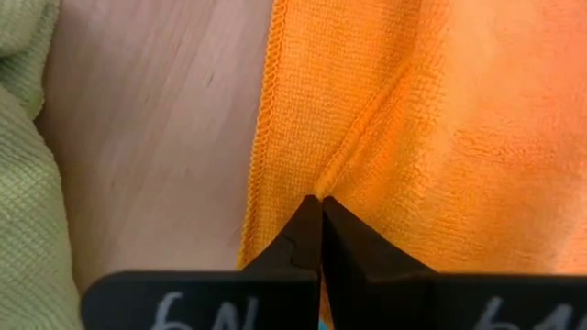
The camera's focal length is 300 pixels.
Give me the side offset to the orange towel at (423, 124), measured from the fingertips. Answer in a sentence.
Measured left/right from the fingertips, the orange towel at (423, 124) sits 3.4cm to the right.

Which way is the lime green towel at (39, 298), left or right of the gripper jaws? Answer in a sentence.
To center on the lime green towel at (39, 298), the arm must translate left.

